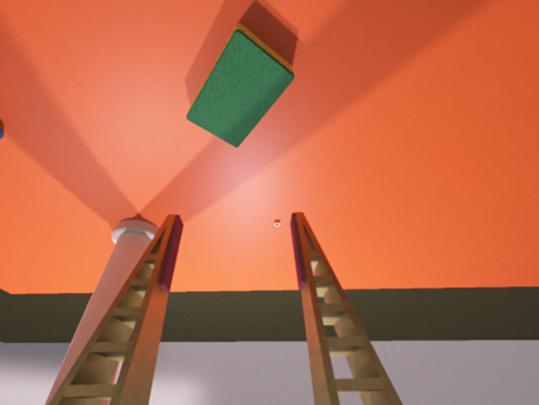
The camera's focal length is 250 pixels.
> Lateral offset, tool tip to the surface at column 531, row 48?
right: 28.2cm
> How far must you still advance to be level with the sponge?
about 15.5cm
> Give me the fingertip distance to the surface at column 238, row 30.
about 16.6cm
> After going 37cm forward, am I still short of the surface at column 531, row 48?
no
